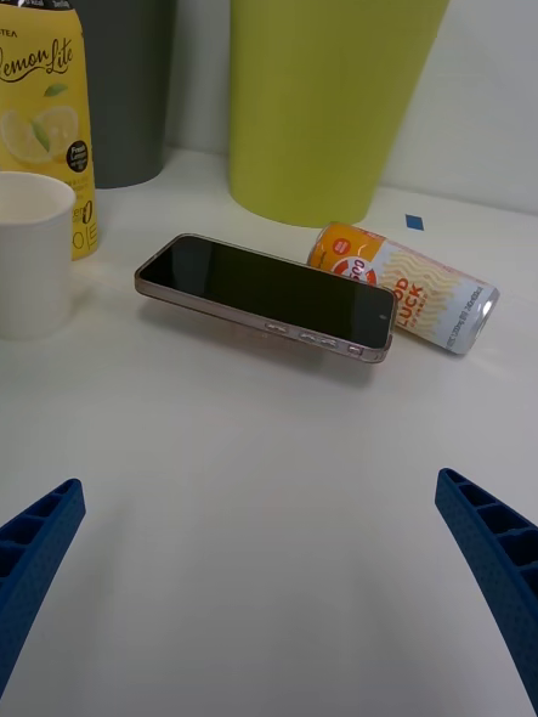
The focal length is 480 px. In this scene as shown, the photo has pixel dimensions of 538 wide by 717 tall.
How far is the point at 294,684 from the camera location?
174 mm

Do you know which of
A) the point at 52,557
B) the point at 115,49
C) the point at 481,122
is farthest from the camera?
the point at 481,122

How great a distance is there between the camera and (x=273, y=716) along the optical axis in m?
0.166

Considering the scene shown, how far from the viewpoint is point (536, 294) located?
17.28 inches

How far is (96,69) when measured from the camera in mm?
404

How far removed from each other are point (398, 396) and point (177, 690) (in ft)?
0.655

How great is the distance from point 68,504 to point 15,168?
27.1 cm

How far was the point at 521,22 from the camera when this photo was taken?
0.490m

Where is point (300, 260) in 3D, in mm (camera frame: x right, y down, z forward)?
(28, -87, 423)

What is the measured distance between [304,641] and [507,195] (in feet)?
1.966

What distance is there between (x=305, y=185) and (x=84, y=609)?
1.274 feet

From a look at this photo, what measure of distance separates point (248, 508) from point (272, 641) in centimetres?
5.8

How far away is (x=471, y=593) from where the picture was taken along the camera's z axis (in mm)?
210

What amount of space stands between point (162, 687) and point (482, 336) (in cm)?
31.7

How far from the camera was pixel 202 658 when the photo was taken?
6.92 inches

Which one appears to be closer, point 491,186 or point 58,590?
point 58,590

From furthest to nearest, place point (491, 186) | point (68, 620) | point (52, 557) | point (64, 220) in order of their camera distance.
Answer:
point (491, 186)
point (64, 220)
point (68, 620)
point (52, 557)

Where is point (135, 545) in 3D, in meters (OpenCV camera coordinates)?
(-0.057, 0.080, 0.204)

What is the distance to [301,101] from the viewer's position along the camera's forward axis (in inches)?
15.70

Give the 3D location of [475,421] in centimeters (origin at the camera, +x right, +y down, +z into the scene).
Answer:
(12.7, 3.9, 29.6)

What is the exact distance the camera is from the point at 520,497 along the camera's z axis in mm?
255
